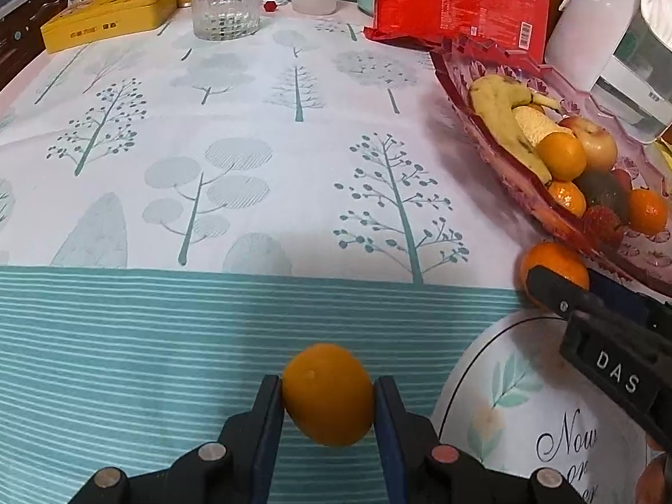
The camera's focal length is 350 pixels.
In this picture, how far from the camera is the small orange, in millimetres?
105 millimeters
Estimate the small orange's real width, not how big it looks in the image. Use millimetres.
29 millimeters
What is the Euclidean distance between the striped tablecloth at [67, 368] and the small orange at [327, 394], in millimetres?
135 millimeters
